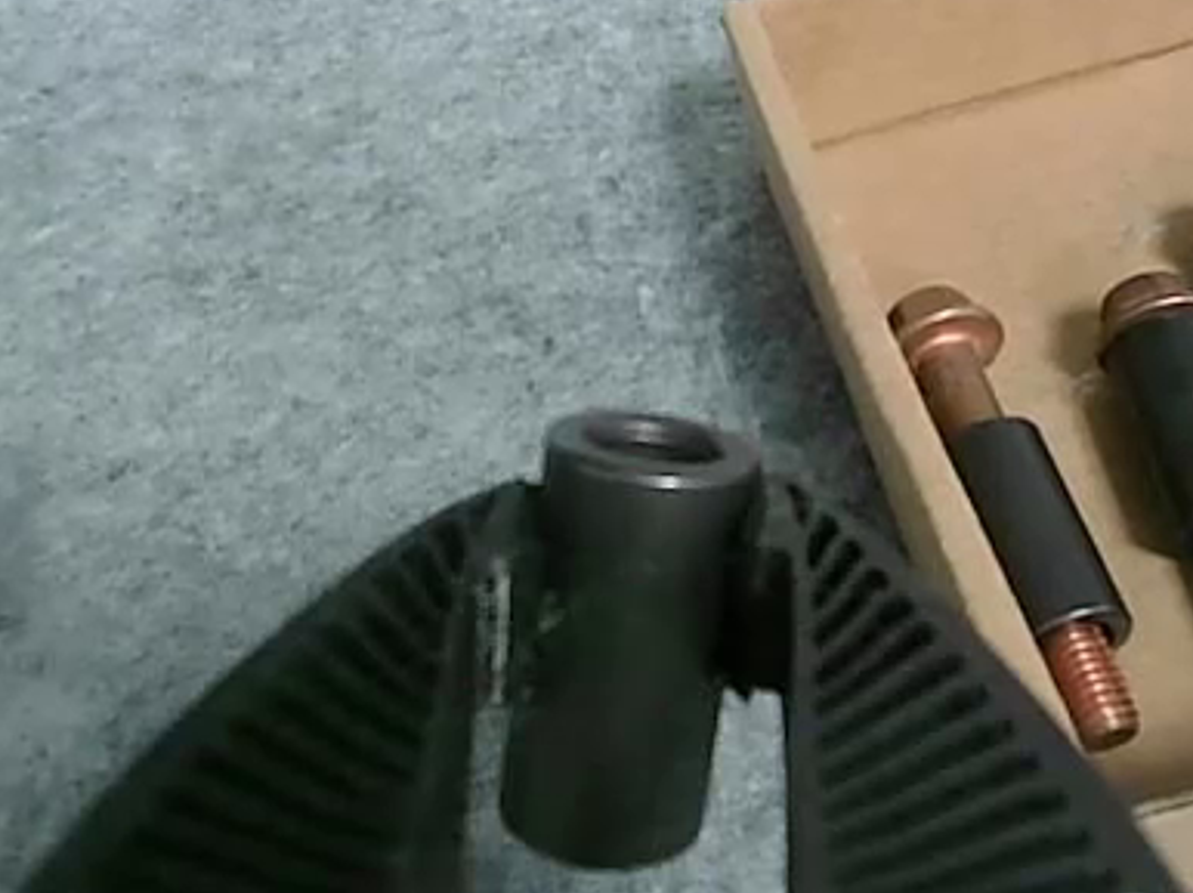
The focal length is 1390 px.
1. Does the black sleeve fit in 4 cm of space side to side? Format: JSON
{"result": true}
2. What is the maximum extent of the black sleeve? [cm] Format: JSON
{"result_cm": 4.0}
3. How far into the scene is the cardboard box, counting from the camera? [cm] Format: JSON
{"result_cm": 26.2}
